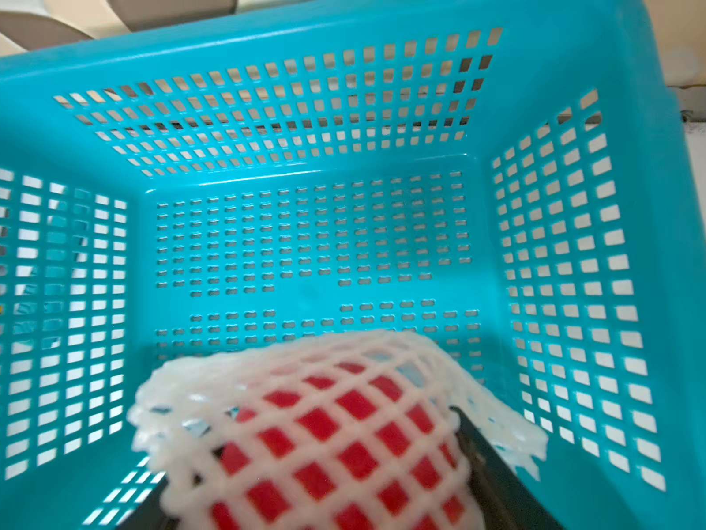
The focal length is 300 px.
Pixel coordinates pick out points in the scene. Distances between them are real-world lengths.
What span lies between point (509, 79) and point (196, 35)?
0.565ft

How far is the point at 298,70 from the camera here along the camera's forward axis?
0.158 meters

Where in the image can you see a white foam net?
(251,367)

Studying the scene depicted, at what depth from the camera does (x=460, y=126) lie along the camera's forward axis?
8.28 inches

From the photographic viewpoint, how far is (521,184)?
0.198m

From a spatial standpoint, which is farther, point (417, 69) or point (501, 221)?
point (501, 221)

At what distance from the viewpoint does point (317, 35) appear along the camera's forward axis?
0.143 metres

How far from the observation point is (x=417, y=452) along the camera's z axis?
0.263ft

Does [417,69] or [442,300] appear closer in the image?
[417,69]

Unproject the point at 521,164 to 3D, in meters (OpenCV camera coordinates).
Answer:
(0.107, -0.060, 0.198)

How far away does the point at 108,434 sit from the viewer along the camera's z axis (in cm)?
20.3

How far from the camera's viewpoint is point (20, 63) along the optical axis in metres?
0.144

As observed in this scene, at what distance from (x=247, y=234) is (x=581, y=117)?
220 mm

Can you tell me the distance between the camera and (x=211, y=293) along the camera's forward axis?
0.236 meters

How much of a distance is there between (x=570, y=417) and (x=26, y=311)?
1.051 feet

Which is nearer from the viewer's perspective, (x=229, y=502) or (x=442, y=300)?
(x=229, y=502)

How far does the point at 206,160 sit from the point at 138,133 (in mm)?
45

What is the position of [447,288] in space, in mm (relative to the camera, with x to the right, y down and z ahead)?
(69, 16, 225)
